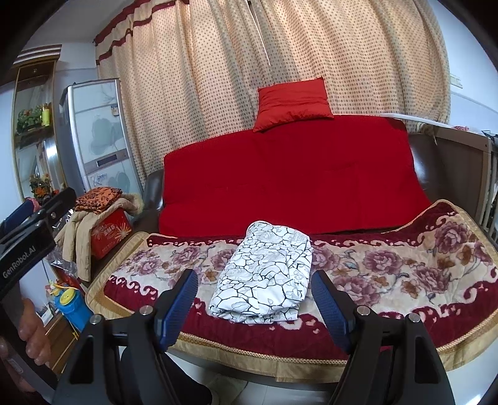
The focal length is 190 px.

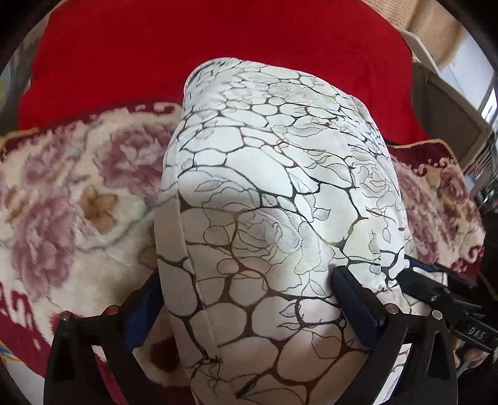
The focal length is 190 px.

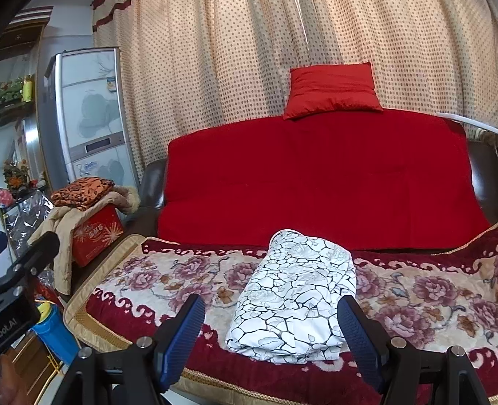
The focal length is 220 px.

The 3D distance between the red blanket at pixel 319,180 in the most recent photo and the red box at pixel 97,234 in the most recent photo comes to 994 mm.
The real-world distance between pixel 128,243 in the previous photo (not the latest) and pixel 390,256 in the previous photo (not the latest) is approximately 236 mm.
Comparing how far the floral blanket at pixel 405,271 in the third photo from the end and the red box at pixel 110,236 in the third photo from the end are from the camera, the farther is the red box.
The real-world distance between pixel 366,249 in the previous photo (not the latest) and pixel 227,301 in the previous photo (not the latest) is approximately 101 mm.
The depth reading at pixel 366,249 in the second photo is 117 mm.
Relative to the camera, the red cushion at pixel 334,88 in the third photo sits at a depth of 841 mm.
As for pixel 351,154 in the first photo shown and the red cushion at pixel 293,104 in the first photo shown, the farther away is the red cushion at pixel 293,104 in the first photo shown.
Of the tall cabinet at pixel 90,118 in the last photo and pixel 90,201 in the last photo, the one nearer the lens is pixel 90,201 in the last photo.
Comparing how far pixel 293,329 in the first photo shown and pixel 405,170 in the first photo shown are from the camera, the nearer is pixel 293,329 in the first photo shown.
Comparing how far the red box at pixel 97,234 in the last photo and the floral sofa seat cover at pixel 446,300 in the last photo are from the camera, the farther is the red box.
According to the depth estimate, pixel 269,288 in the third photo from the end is 363 mm from the camera.
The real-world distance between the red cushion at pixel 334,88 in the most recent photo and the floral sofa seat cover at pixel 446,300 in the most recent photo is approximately 891 mm.
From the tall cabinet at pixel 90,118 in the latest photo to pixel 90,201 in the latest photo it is 764 mm.
